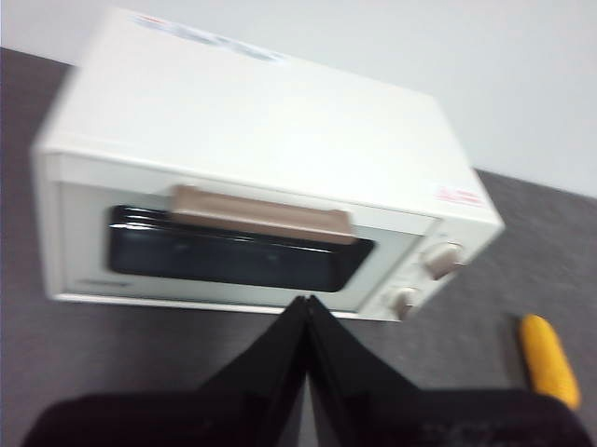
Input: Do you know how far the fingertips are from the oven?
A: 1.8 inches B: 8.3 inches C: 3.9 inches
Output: B
